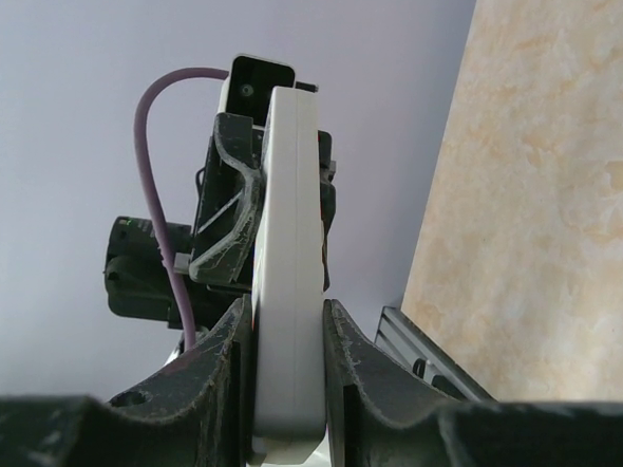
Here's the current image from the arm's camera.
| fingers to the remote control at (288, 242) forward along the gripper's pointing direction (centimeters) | 1.7 |
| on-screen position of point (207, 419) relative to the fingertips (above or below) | below |
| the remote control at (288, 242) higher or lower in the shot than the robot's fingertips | higher |
